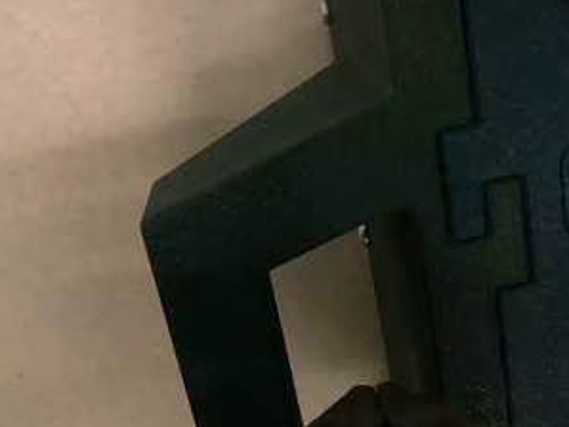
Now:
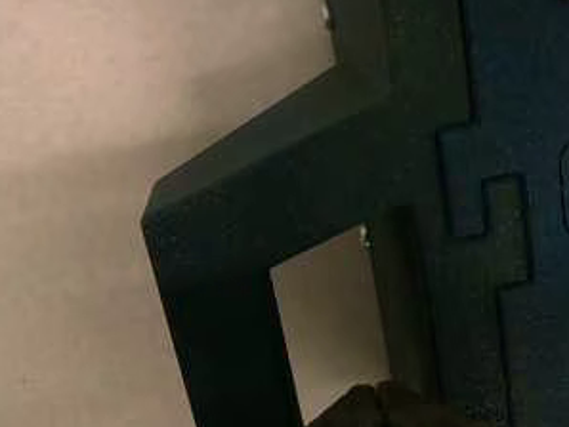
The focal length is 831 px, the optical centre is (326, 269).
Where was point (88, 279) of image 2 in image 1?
[85, 273]
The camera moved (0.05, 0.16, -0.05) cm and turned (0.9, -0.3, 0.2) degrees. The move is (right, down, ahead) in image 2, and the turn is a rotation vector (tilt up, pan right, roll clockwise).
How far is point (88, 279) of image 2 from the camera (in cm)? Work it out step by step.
Match in image 1: (85, 273)
Lens distortion: small
Corrected for the turn = (85, 273) rotated by (-0.9, 0.3, -0.2) degrees = (90, 287)
Parallax in y = 287 - 279 = 8 px, too small to triangulate
Depth ≈ 16.2 cm
